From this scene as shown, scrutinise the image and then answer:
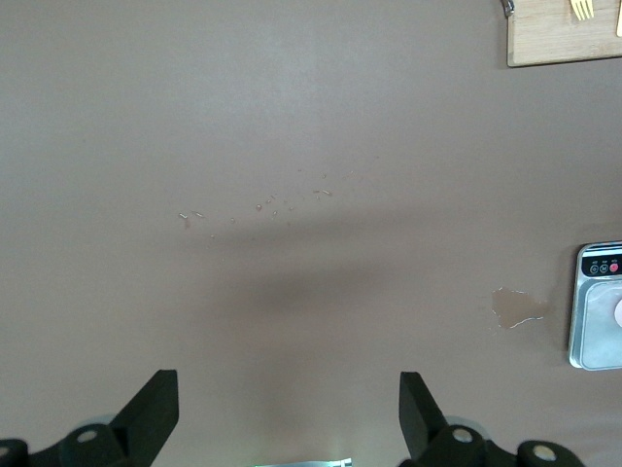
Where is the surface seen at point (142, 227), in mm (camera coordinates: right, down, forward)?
(-242, -15, 528)

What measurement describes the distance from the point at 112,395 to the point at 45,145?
15.23 inches

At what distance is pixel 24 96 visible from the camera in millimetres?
481

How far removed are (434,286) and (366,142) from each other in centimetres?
23.7

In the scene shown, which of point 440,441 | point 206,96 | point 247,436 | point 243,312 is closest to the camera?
point 440,441

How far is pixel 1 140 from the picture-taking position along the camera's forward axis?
49.3cm

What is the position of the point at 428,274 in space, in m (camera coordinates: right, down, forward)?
(0.170, 0.055, 0.561)

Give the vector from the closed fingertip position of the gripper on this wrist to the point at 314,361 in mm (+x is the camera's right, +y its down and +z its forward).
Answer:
(11, 131, 425)

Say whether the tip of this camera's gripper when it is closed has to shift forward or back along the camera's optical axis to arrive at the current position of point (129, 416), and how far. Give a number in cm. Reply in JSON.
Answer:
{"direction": "back", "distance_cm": 4.9}

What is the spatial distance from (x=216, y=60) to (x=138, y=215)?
23.4 cm

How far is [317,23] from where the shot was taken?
47.2 cm

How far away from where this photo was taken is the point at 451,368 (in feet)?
1.97

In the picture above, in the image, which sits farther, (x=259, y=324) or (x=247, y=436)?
(x=247, y=436)

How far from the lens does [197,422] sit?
2.001 ft

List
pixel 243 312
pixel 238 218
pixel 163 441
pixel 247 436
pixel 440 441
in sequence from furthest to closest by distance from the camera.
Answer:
pixel 247 436 → pixel 243 312 → pixel 238 218 → pixel 163 441 → pixel 440 441

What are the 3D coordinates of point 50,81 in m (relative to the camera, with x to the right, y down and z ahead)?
(-0.338, -0.200, 0.478)

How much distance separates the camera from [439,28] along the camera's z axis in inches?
18.84

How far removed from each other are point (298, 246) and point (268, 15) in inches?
11.92

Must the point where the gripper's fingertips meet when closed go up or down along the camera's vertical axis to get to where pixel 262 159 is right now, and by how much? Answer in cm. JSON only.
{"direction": "up", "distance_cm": 16.9}

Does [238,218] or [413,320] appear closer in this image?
[238,218]

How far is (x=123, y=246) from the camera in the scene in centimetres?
53.4

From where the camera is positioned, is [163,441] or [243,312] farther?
[243,312]

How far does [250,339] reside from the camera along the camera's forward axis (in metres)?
0.58

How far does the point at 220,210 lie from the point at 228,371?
0.835 ft

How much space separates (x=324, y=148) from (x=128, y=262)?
1.058 ft

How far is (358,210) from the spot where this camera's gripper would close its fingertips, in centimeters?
38.9

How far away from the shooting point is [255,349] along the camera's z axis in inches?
22.88
